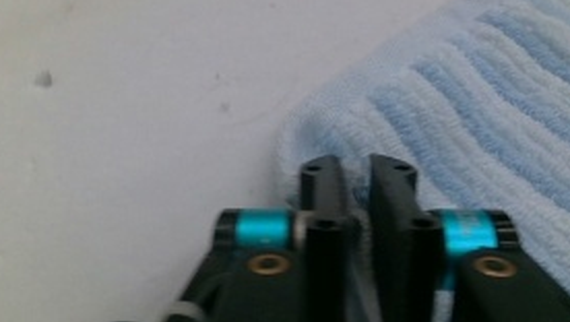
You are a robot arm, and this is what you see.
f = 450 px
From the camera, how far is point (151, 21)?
~15.8 centimetres
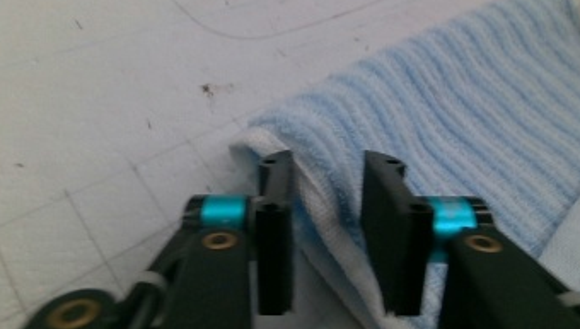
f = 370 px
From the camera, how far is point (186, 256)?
~6.4 centimetres
